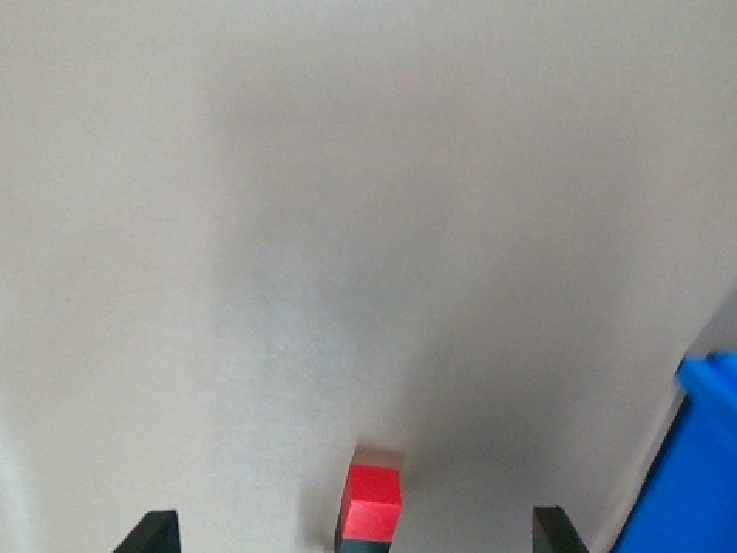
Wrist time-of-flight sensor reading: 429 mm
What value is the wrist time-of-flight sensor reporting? The wrist time-of-flight sensor is reporting 429 mm.
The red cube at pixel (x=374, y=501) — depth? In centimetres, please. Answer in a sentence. In camera coordinates, the red cube at pixel (x=374, y=501) has a depth of 40.2 cm.
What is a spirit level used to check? A spirit level is used to check whether a surface is truly horizontal or vertical.
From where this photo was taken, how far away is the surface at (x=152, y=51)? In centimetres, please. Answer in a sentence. The distance between the lens and the surface at (x=152, y=51) is 31.1 cm.
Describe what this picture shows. A small red block sits on a pale, shadowed surface between two dark gripper tips, with part of a blue object at the right.
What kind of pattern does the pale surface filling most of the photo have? Plain, with soft shadows
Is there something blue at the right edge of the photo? Yes, a blue object is partly visible at the right edge.
